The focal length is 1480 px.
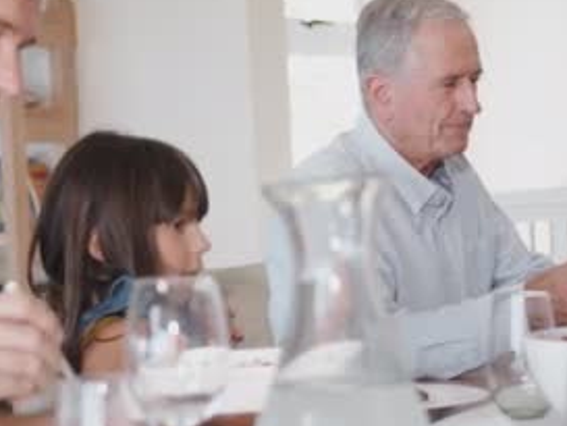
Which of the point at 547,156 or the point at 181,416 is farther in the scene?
the point at 547,156

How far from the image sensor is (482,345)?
6.56ft

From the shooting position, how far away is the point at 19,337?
123 cm

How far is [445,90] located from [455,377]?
32.8 inches

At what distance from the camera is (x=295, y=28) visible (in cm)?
454

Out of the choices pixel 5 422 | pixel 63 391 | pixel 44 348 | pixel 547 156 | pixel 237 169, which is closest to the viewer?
pixel 63 391

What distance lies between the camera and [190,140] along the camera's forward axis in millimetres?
4144

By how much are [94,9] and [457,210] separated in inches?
66.4

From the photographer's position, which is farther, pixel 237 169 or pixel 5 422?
pixel 237 169

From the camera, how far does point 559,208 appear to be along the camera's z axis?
4831 millimetres

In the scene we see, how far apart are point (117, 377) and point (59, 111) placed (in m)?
3.32

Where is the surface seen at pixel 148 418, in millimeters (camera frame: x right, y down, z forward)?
(-93, 142, 1034)

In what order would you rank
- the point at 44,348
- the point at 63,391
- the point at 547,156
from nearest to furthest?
the point at 63,391, the point at 44,348, the point at 547,156

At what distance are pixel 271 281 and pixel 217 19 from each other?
1.73 metres

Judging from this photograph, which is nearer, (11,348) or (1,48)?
(11,348)

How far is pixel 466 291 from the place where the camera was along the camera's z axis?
2897mm

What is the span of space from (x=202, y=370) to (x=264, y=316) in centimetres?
149

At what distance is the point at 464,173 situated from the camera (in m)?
3.04

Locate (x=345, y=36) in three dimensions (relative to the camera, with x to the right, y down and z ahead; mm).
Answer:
(203, -575, 4836)

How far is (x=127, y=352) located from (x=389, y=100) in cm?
175

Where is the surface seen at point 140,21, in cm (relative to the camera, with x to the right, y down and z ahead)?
(-40, -53, 420)

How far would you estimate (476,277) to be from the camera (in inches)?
116

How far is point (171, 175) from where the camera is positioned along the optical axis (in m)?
2.30
